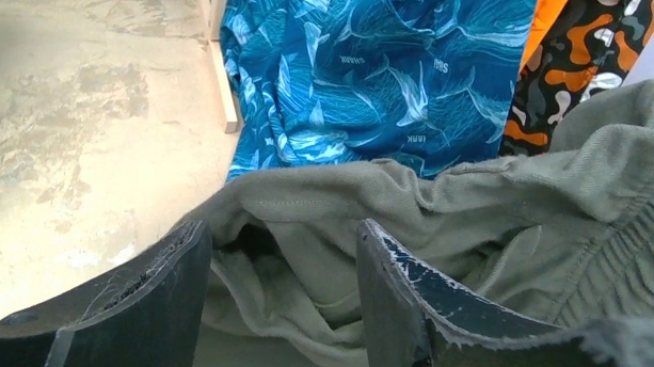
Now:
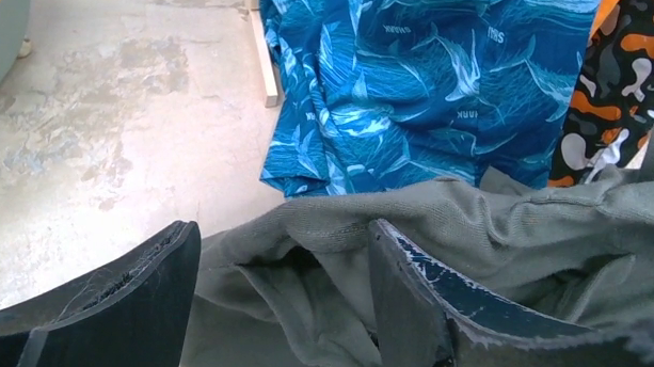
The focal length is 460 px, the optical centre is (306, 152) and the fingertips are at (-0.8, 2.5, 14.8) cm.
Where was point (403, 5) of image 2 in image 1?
[359, 38]
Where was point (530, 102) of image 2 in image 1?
[472, 126]
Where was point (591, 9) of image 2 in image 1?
[520, 43]
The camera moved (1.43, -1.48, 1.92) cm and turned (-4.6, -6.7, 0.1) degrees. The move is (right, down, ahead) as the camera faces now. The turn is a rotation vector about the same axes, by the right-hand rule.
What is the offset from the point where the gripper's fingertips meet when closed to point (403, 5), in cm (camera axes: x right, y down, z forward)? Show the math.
In image 1: (359, 38)
Lens distortion: small
Corrected for the turn = (359, 38) rotated by (4.6, 6.7, -0.1) degrees = (416, -5)
Shift in x = 416 - 403 = 13 px
Pixels from centre = 416 - 306 = 110 px
Depth = (focal length · move right - pixels from centre · move ahead) / shift = (460 · 1.43 - 110 · 1.92) / 13 = (657.8 - 211.2) / 13 = 446.6 / 13 = 34.4 cm
Right of the camera = (x - centre x) · depth / focal length = (403 - 306) · 34.4 / 460 = 7.3 cm
Down from the camera = (y - centre y) · depth / focal length = (5 - 152) · 34.4 / 460 = -11.0 cm
Offset = (right, down, depth) - fingertips = (7.3, -11.0, 34.4) - (-0.8, 2.5, 14.8) = (8.1, -13.5, 19.6) cm
Would closing now pinch that exact spot? no
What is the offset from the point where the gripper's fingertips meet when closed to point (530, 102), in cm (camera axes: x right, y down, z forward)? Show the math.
In image 1: (472, 126)
Lens distortion: small
Corrected for the turn = (472, 126) rotated by (4.6, 6.7, -0.1) degrees = (537, 86)
Shift in y = 86 - 102 = -16 px
Pixels from centre = 86 - 152 = -66 px
Depth = (focal length · move down - pixels from centre · move ahead) / shift = (460 · (-1.48) - (-66) · 1.92) / (-16) = (-680.8 - (-126.72)) / (-16) = -554.08 / (-16) = 34.6 cm
Right of the camera ≈ 17.0 cm
Down from the camera ≈ -3.8 cm
Offset = (right, down, depth) - fingertips = (17.0, -3.8, 34.6) - (-0.8, 2.5, 14.8) = (17.8, -6.3, 19.8) cm
Would closing now pinch that exact spot? no
